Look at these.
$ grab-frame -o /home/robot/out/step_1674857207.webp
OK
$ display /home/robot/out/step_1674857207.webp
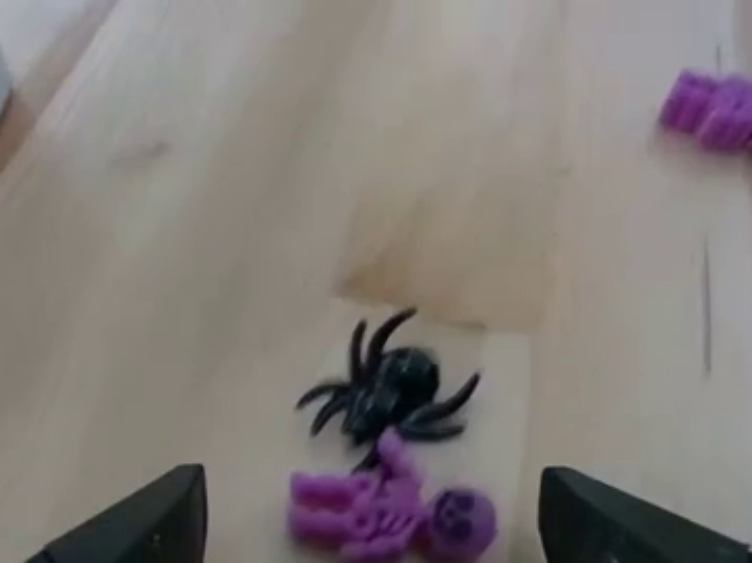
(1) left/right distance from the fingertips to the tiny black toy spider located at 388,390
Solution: right by 0.4 cm
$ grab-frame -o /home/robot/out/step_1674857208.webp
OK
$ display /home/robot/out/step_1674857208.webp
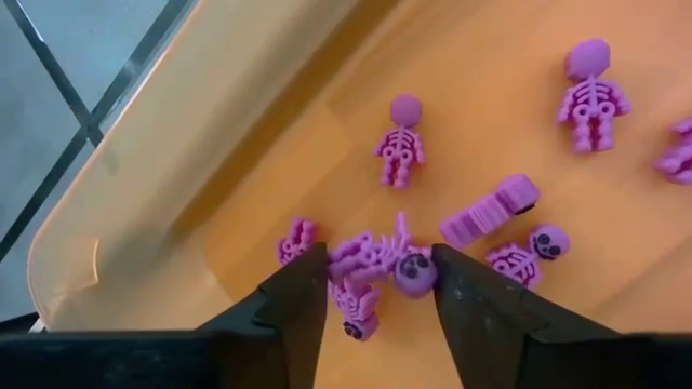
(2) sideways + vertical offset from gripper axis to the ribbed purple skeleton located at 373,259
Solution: left by 0.2 cm, then down by 0.5 cm
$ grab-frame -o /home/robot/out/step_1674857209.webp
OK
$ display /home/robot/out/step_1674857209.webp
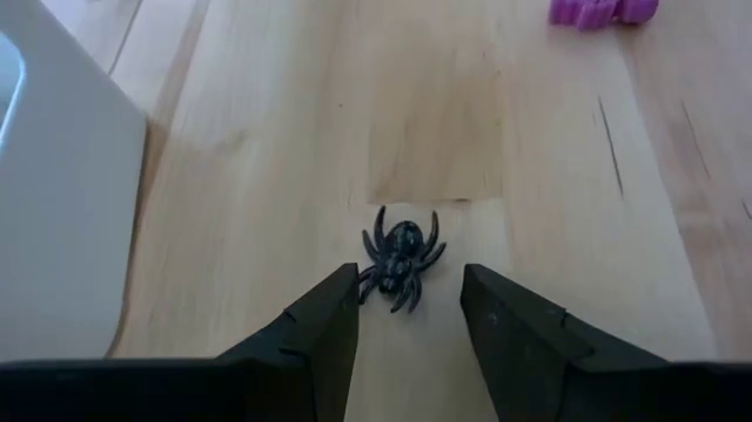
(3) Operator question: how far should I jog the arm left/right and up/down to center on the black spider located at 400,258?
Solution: left by 0.4 cm, then up by 0.4 cm
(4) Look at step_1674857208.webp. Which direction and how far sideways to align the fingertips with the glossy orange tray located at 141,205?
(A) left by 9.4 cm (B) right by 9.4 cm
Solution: (A)
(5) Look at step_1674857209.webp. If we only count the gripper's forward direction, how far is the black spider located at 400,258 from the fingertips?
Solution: 0.6 cm
